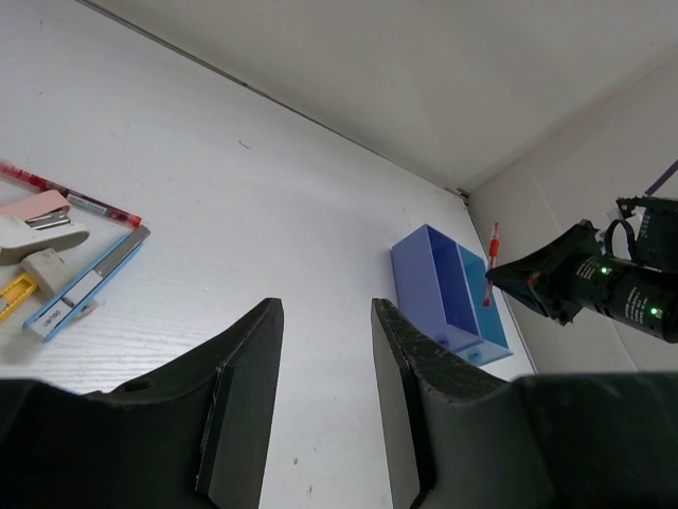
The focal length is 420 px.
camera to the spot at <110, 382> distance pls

Around 29.3 centimetres.

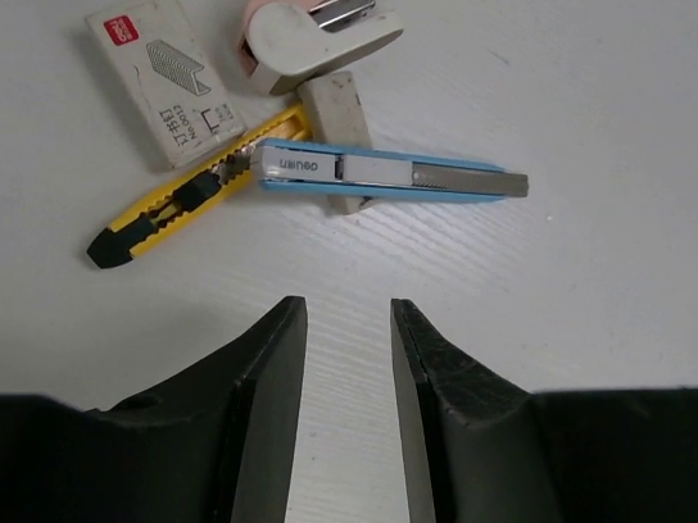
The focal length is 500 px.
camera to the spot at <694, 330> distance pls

Around 29.8 centimetres.

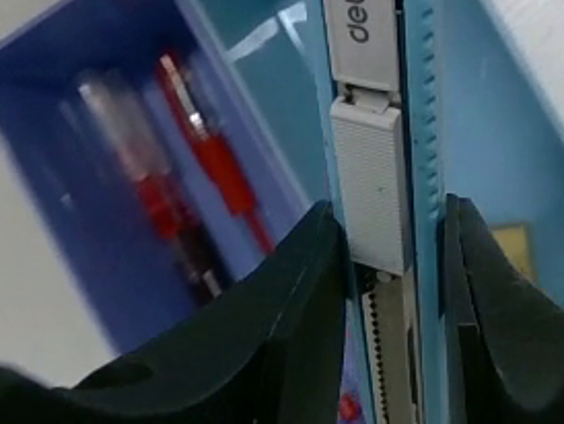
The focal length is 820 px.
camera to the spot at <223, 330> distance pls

Around 9.2 centimetres.

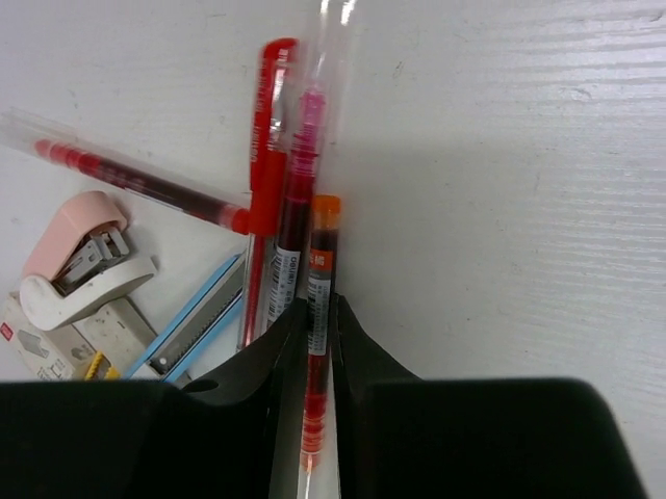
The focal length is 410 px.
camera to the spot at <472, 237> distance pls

Around 12.9 centimetres.

